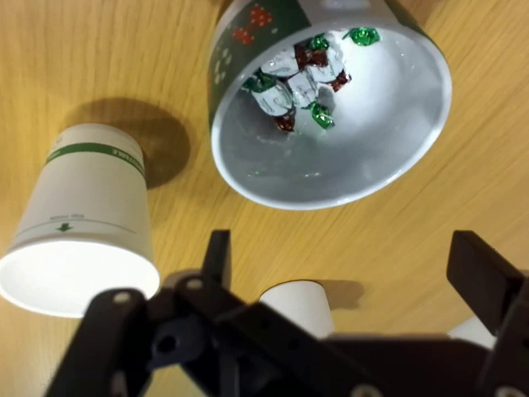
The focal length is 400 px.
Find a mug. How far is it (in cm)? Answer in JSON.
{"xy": [347, 143], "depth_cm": 26.4}
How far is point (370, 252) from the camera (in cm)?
49.9
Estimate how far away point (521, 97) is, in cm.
33.4
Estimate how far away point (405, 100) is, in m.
0.230
